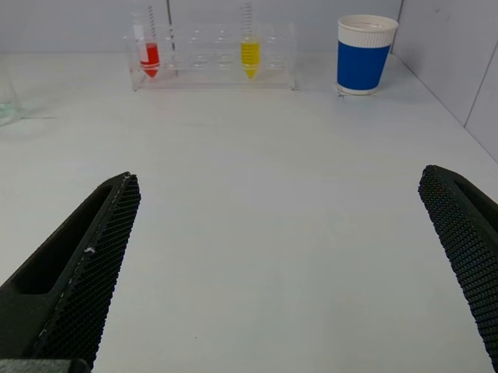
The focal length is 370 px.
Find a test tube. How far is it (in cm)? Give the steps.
Location: (145, 30)
Opposite edges: (143, 16), (152, 77)
Size in the image = √((152 − 143)² + (77 − 16)²) = 62 px
Physical size ≈ 8.4 cm
Distance = focal length × physical size ÷ size in the image = 370 × 8.4 ÷ 62 = 50.1 cm
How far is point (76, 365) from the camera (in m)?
0.061
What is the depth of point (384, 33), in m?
0.462
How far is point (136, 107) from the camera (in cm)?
49.4
